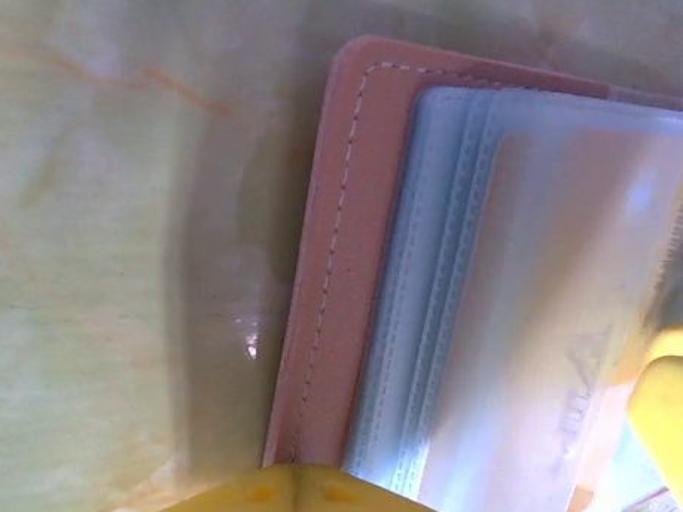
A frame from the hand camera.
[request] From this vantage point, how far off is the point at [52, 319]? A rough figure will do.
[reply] 7 centimetres
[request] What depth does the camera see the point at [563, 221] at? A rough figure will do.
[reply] 10 centimetres
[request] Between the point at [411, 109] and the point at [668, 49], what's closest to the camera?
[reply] The point at [411, 109]
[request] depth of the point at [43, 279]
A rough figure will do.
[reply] 6 centimetres
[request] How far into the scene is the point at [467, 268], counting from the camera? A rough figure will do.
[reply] 9 centimetres
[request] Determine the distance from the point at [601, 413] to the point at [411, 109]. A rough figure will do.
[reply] 9 centimetres
